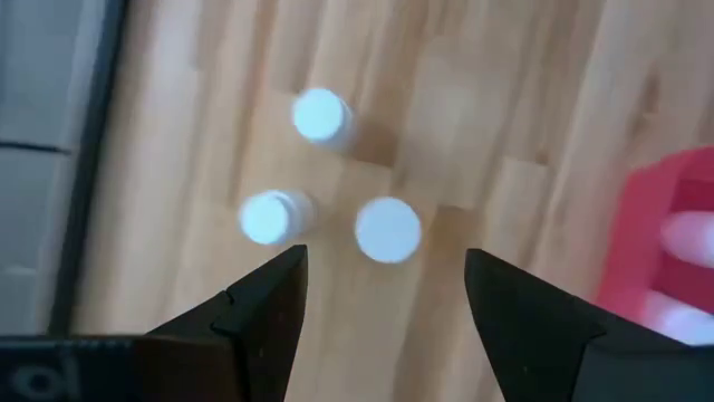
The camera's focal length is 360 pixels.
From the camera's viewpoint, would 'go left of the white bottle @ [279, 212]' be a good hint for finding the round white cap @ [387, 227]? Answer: no
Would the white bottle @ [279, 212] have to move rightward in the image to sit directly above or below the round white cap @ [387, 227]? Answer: yes
